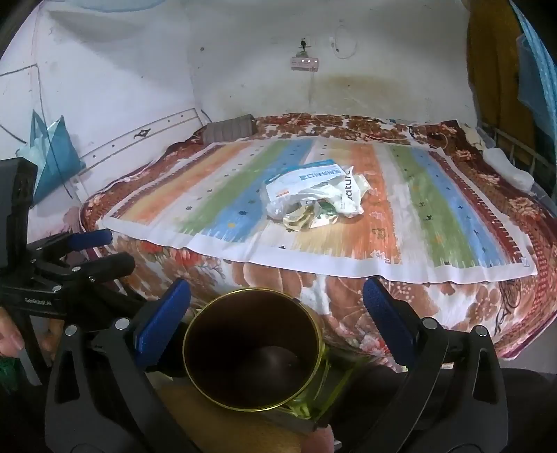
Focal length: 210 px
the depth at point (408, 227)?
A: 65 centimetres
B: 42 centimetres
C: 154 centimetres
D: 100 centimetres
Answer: B
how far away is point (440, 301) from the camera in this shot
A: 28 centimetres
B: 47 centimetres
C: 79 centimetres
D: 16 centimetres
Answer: A
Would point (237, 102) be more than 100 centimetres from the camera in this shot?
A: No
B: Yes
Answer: B
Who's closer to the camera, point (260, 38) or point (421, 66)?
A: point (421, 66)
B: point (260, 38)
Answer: A
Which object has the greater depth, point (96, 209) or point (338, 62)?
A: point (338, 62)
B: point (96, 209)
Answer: A
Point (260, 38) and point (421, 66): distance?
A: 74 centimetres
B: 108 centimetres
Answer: B
